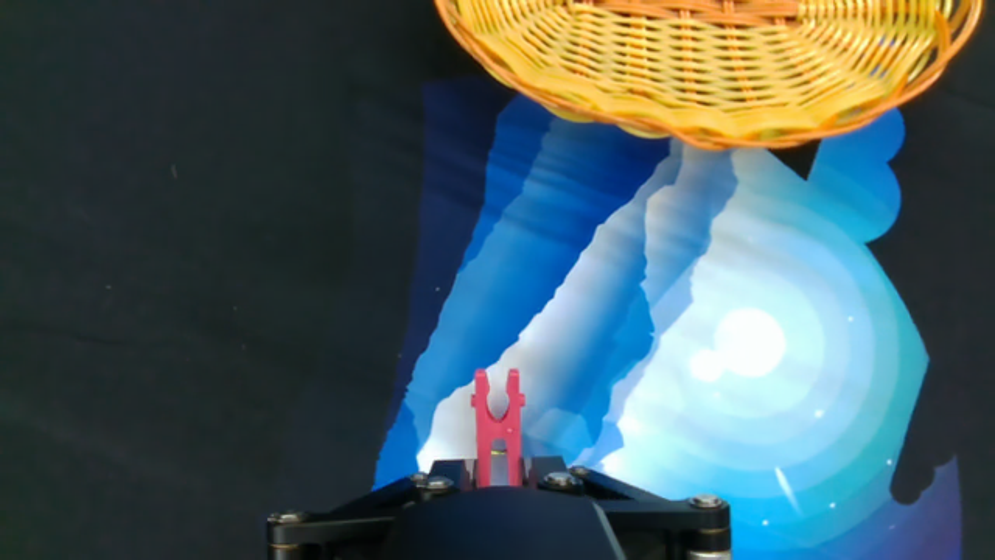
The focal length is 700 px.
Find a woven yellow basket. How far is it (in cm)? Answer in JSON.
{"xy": [701, 70], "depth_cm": 30.3}
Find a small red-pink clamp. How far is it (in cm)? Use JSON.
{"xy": [498, 419], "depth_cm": 29.2}
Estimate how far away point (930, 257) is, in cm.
30.7
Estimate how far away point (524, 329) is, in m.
0.300
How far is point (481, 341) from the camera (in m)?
0.299
